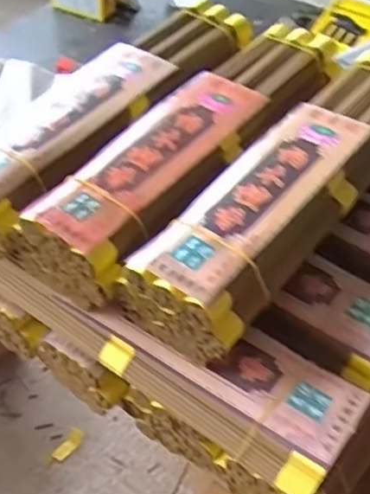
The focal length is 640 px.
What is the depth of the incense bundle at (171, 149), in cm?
49.0
